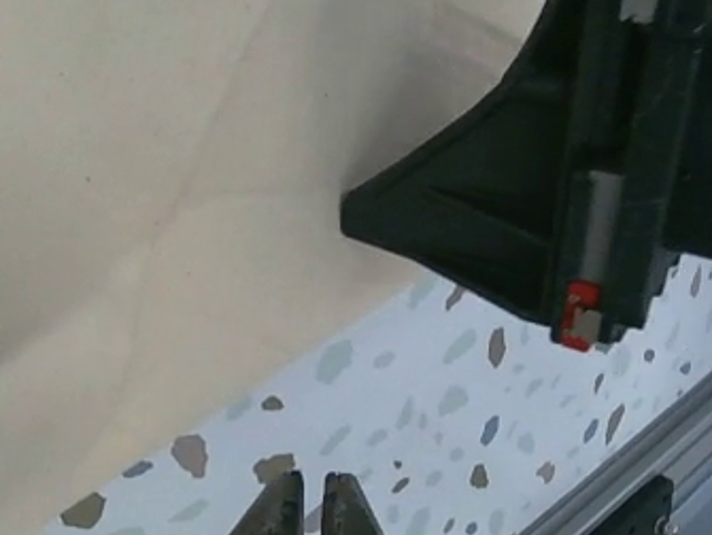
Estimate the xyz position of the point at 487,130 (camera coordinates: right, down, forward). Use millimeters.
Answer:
(35, -36, 227)

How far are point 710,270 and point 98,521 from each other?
0.406m

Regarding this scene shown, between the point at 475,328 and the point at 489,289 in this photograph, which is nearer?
the point at 489,289

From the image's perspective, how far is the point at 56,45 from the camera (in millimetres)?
214

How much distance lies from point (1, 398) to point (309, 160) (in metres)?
0.121

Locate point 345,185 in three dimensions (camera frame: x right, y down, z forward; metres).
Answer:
(-0.004, -0.028, 0.293)

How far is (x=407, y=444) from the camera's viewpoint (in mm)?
360

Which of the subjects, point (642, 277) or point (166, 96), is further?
point (166, 96)

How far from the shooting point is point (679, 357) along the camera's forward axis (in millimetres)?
525

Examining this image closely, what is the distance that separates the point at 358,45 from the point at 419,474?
193 mm

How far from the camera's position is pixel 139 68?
231 mm

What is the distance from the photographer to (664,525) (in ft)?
1.827

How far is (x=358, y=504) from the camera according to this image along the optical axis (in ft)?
0.405

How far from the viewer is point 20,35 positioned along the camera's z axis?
208mm

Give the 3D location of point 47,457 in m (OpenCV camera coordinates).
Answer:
(-0.092, 0.057, 0.243)

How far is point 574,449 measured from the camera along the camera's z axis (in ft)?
1.528

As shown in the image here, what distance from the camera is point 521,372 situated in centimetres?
40.6

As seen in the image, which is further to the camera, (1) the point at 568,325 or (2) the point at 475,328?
(2) the point at 475,328

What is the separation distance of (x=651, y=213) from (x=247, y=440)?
168 millimetres

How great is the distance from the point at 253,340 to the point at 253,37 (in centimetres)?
9.8

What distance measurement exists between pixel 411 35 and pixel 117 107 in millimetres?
113

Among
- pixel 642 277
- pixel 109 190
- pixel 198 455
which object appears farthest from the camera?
pixel 198 455

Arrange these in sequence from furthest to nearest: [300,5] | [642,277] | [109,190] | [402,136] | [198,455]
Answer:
[402,136], [198,455], [300,5], [109,190], [642,277]
